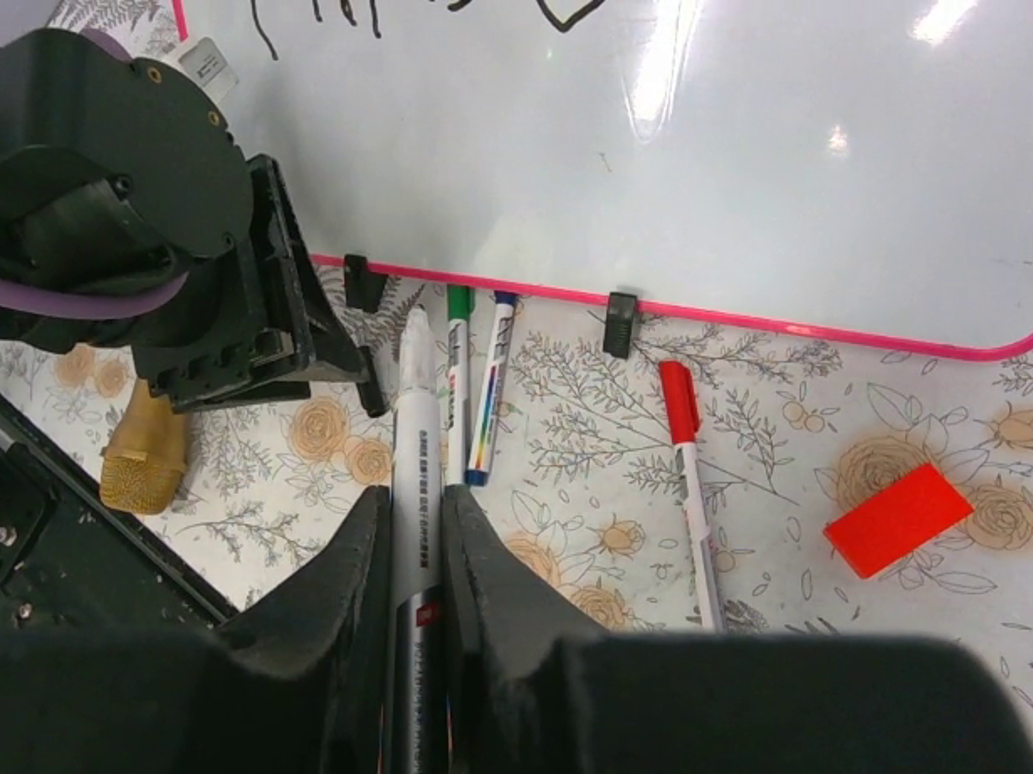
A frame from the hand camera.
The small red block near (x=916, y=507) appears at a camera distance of 29.8cm.
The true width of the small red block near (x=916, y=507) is 2.6cm.
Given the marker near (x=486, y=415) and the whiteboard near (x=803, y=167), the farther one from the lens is the marker.
